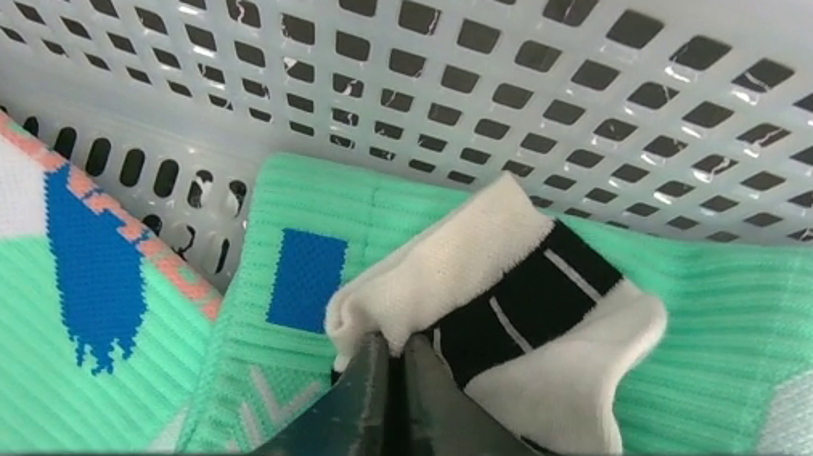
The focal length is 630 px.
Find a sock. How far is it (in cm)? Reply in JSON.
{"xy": [537, 325], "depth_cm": 14.6}
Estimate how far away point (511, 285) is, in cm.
14.8
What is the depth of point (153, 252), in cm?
16.0
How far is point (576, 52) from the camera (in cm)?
10.2
